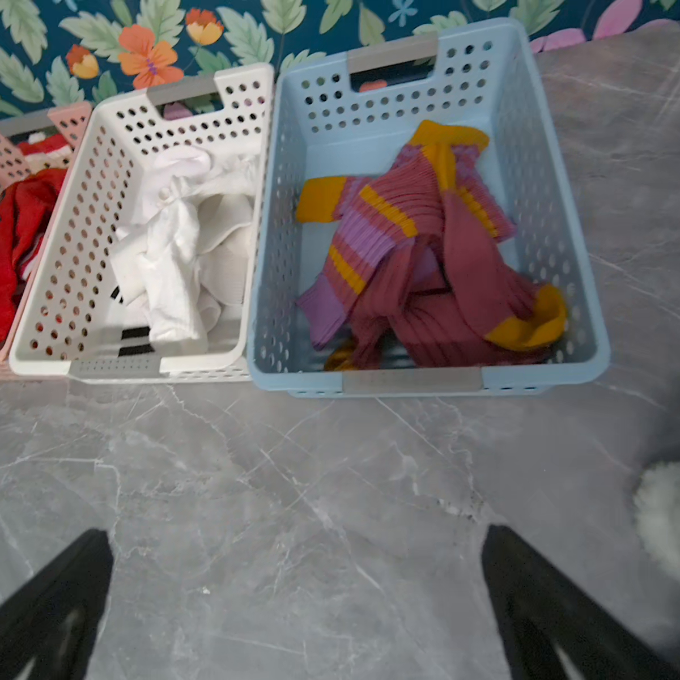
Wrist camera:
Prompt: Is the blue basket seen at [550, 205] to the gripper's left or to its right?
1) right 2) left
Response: 1

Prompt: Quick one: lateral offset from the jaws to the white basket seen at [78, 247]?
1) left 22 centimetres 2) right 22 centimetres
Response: 1

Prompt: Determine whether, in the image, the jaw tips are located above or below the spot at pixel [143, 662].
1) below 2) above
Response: 2

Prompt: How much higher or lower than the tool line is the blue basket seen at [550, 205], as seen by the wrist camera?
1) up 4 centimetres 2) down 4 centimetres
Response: 1

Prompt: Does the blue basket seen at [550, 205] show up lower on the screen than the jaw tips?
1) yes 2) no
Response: 2

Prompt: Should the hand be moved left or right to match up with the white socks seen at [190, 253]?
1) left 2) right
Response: 1

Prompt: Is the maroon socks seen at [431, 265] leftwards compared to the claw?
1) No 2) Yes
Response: 1

